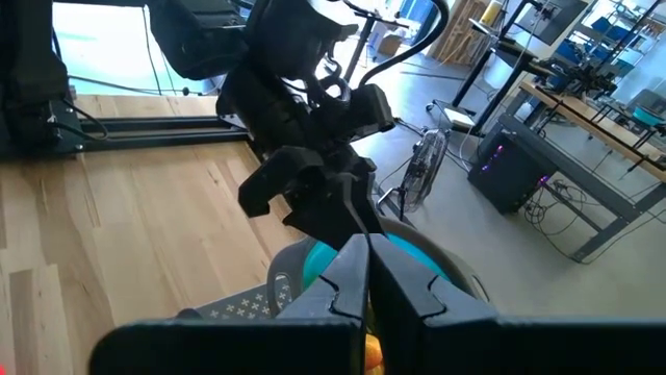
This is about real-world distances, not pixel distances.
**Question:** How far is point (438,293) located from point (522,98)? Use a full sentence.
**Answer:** A string stretched from point (438,293) to point (522,98) would measure 11.1 feet.

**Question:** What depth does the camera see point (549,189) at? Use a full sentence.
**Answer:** As far as I can tell, point (549,189) is 9.4 feet from the camera.

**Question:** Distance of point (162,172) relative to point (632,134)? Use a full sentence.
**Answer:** A straight line from point (632,134) to point (162,172) would be 10.6 feet long.

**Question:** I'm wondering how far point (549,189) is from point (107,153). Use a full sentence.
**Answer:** Point (107,153) and point (549,189) are 10.4 feet apart.

